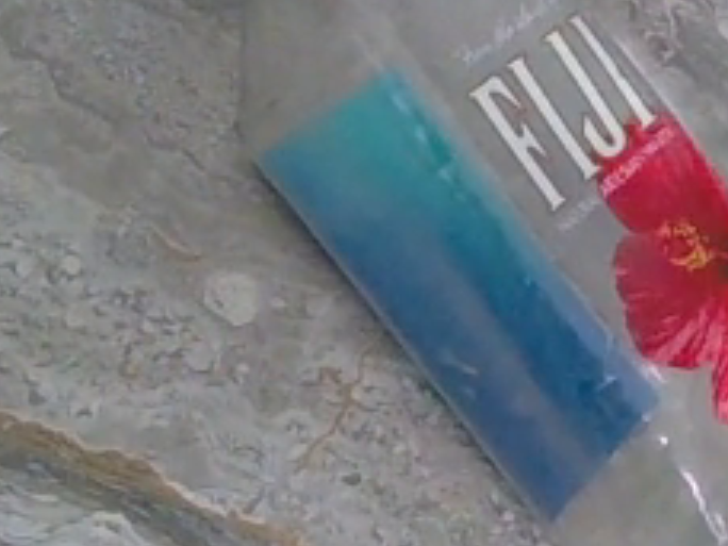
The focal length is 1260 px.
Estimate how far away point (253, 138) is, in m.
0.221
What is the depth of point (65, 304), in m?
0.214
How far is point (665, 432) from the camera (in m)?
0.200
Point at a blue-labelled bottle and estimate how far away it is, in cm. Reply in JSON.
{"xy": [461, 129], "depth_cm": 20.1}
